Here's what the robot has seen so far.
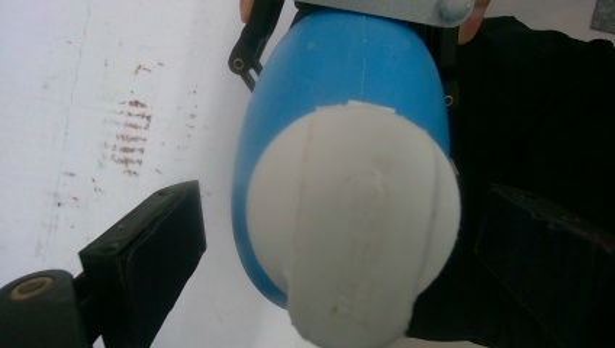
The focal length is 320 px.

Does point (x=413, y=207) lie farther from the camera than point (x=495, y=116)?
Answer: No
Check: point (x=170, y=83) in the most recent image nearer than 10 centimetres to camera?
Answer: No
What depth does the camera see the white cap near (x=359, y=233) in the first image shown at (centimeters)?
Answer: 7.4 centimetres
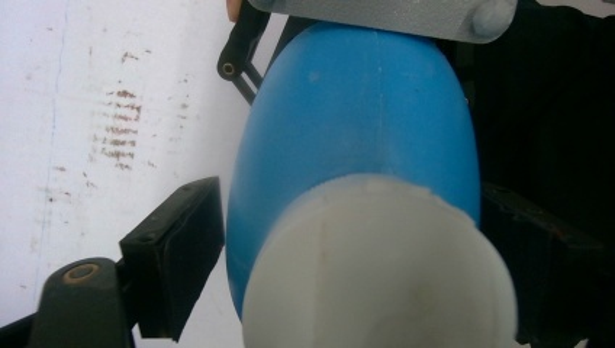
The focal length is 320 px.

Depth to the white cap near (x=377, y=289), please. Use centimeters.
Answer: 5.7 centimetres
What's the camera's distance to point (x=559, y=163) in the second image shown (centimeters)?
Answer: 32.5 centimetres
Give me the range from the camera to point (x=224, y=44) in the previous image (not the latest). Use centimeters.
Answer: 29.8 centimetres
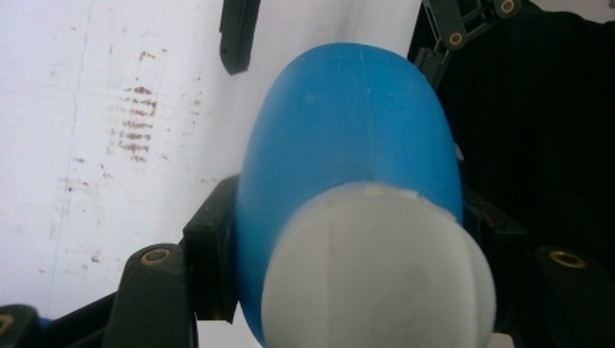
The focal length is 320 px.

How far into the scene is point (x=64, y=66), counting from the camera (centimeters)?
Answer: 30.1 centimetres
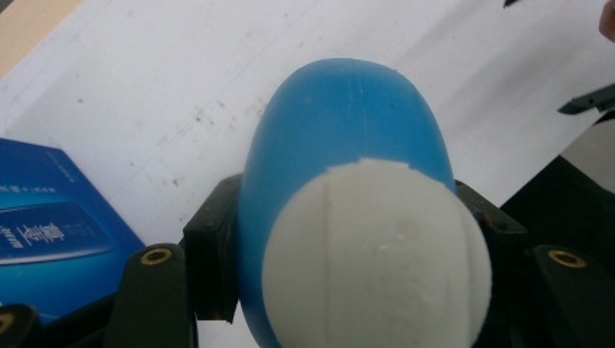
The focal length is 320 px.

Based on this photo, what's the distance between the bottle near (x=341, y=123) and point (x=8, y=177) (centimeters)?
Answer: 33.6 centimetres
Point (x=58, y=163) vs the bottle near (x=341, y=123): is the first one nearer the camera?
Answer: No
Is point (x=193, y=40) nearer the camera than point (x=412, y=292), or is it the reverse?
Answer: Point (x=412, y=292)
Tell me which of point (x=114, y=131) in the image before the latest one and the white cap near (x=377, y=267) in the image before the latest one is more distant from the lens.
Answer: Point (x=114, y=131) in the image before the latest one
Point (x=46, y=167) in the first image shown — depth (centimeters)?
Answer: 30.4 centimetres
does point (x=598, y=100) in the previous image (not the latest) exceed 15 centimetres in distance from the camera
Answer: Yes
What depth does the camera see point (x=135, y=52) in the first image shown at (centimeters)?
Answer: 29.8 centimetres
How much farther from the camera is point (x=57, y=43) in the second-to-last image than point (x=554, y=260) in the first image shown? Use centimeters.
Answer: 22.6 centimetres
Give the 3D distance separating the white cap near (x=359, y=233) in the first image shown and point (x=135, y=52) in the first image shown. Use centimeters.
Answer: 31.3 centimetres
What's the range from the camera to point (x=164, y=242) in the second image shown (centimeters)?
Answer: 7.3 centimetres
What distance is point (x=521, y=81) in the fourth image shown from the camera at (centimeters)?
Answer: 33.3 centimetres
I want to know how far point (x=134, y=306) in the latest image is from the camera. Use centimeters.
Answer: 5.6 centimetres
